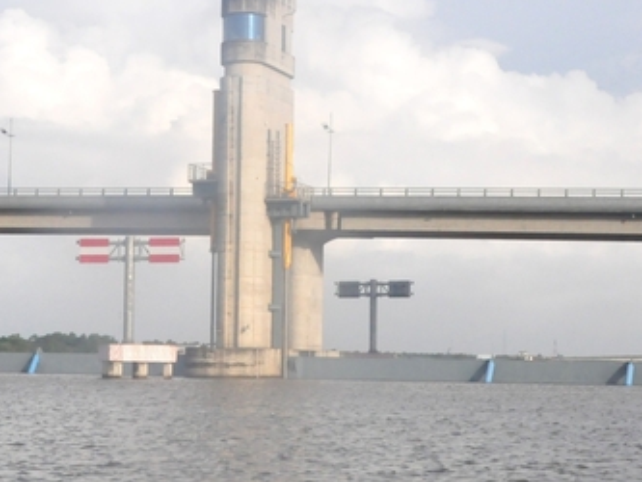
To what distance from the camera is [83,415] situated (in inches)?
2660

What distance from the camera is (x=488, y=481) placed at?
38.2 metres

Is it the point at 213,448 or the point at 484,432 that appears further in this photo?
the point at 484,432

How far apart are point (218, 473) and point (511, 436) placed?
2029 cm

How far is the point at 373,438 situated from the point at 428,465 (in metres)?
11.2

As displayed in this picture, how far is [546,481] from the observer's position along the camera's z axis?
38.3 metres

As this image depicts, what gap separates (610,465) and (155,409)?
34830 millimetres

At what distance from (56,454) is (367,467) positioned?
10.3 metres

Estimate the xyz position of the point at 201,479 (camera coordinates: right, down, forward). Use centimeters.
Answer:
(-313, 623, 3761)

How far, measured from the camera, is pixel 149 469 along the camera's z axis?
4012cm

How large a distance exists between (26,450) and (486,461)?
14895 millimetres

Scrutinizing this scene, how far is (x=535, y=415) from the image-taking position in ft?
246

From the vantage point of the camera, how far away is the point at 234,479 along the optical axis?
37.7 m

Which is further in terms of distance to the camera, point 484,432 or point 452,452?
point 484,432

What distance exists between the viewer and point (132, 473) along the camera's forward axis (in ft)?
128

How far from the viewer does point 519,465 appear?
4289 cm

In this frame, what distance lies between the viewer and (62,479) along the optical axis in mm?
37497

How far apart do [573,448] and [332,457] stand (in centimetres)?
1017

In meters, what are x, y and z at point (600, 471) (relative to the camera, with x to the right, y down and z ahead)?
(8.05, 6.63, 41.28)

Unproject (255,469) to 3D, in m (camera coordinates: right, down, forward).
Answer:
(-1.84, 6.43, 40.42)
